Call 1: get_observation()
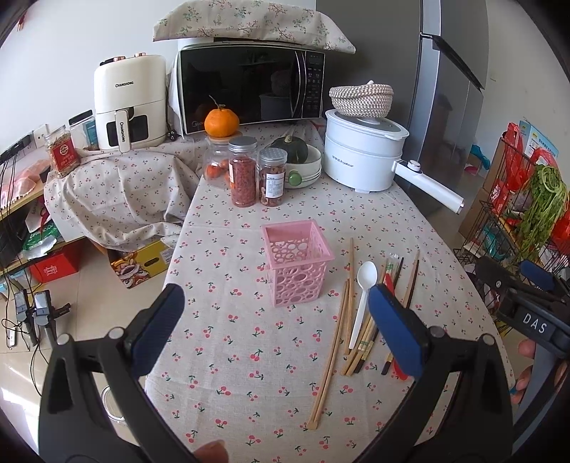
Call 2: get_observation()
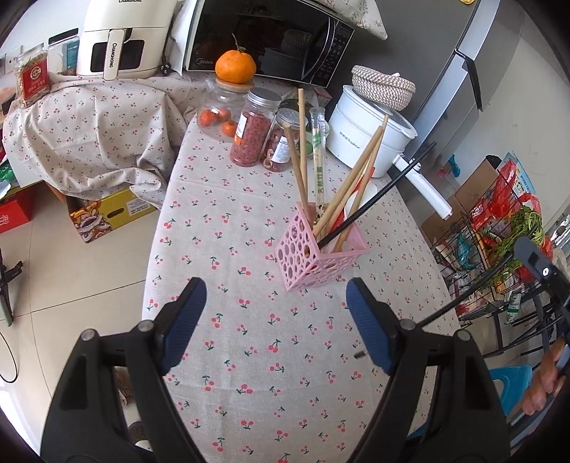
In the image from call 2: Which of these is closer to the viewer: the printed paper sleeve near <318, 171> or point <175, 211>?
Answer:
From the camera's viewpoint, the closer of the printed paper sleeve near <318, 171> and point <175, 211> is the printed paper sleeve near <318, 171>.
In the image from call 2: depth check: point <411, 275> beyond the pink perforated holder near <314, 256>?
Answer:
yes
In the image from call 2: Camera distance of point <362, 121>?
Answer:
The estimated depth of point <362, 121> from the camera is 43.8 centimetres.
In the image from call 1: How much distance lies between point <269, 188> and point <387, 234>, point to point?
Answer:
distance from point <269, 188> to point <387, 234> is roughly 27.5 centimetres
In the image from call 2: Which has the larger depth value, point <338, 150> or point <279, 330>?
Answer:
Comparing point <338, 150> with point <279, 330>, the object at greater depth is point <338, 150>.
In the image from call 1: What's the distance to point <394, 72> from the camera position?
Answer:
Looking through the camera, point <394, 72> is about 50.9 centimetres away.
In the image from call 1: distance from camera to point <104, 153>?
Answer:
As far as I can tell, point <104, 153> is 47.0 centimetres from the camera.
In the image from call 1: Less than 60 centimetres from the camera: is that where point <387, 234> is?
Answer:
yes
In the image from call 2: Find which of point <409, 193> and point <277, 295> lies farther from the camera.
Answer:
For point <409, 193> versus point <277, 295>, the deeper object is point <409, 193>.
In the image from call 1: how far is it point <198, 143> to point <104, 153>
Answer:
The segment joining point <198, 143> and point <104, 153> has a length of 29.8 centimetres.
